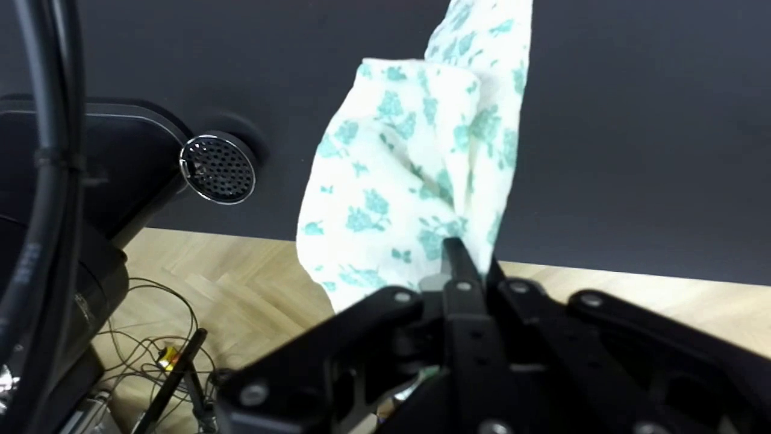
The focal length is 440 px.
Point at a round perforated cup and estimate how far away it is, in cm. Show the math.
Pixel: (218, 161)
Edge pixels: (180, 167), (255, 167)
Size in the image = 255 - 180 = 75 px
Actual size ≈ 9.2 cm
Distance from the camera = focal length · actual size / size in the image = 440 · 9.2 / 75 = 54.0 cm
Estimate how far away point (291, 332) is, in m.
1.86
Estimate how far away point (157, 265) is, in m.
1.72
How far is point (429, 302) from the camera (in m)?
0.13
